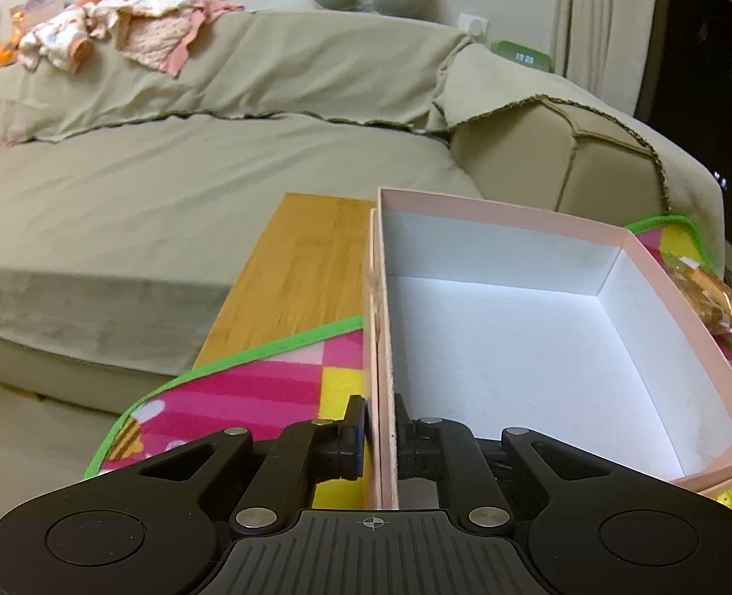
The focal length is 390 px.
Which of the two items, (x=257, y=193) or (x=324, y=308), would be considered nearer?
(x=324, y=308)

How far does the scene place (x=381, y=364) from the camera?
0.432ft

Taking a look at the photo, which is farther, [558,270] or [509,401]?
[558,270]

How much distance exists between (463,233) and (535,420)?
0.127 metres

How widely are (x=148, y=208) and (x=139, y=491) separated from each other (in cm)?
51.7

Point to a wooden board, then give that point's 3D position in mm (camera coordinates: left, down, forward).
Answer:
(302, 266), at (47, -24, 294)

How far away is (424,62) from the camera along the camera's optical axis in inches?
31.33

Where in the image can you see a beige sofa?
[160,181]

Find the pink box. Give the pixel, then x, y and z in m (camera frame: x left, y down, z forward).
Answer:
(698, 339), at (-0.190, 0.023, 0.166)

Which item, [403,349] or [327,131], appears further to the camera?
[327,131]

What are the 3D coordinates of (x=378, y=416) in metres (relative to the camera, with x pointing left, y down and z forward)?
(-0.004, 0.038, 0.121)

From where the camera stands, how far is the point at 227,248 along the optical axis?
1.442ft

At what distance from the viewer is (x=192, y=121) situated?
775 millimetres

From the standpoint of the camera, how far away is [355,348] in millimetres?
222

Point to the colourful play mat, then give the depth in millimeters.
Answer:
[244, 382], 195 millimeters

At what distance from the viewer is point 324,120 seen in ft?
2.771

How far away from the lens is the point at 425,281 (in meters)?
0.270

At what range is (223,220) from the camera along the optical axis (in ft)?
1.546

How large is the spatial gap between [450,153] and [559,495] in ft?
2.622

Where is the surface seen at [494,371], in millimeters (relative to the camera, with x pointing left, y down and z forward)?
(-72, 41, 211)

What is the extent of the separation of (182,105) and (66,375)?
2.238 feet
